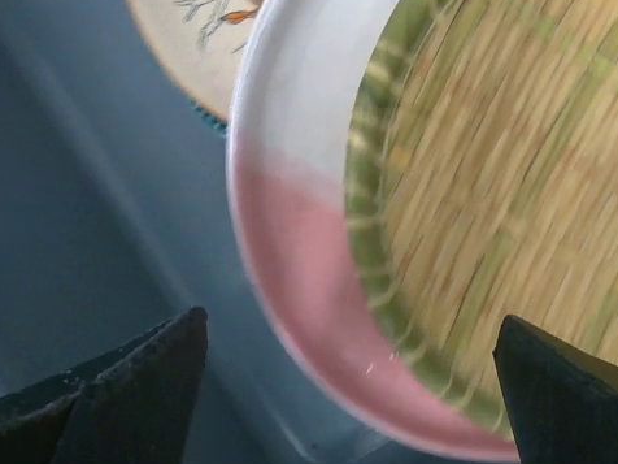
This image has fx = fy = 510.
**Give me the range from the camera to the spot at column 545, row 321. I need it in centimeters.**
Approximately 16.7 cm.

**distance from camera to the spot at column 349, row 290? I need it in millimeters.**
Approximately 174 mm.

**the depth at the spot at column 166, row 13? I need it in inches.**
Approximately 9.3 in.

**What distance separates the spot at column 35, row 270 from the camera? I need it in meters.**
Approximately 0.271 m.

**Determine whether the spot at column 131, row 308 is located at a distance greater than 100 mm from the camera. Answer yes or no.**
Yes.

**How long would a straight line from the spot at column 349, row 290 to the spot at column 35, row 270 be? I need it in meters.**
Approximately 0.182 m.

